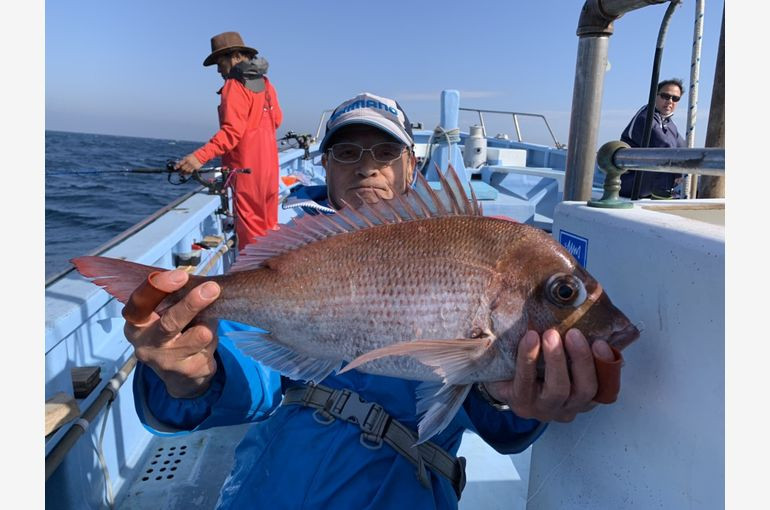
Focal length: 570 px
Depth of the orange sleeve at [228, 121] from the viewer (feet)?
Close to 9.0 ft.
